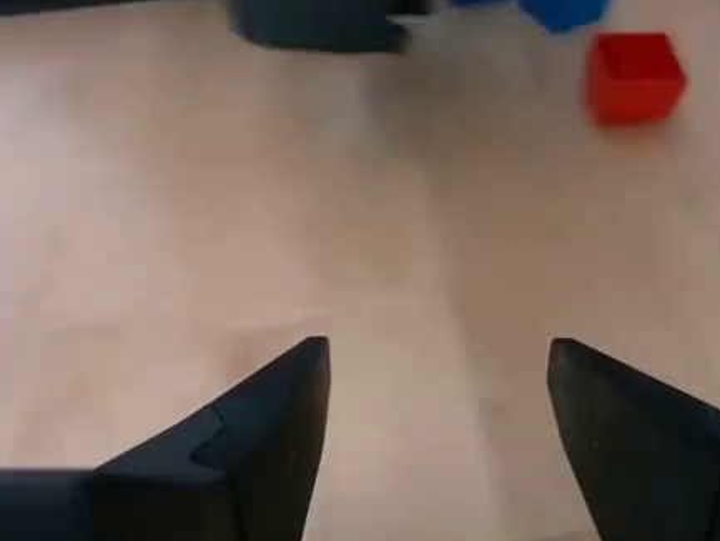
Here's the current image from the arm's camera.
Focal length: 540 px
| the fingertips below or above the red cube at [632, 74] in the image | Below. |
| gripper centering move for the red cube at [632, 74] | 9 centimeters to the right, 6 centimeters up. |
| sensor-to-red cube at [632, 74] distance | 21 centimeters. |
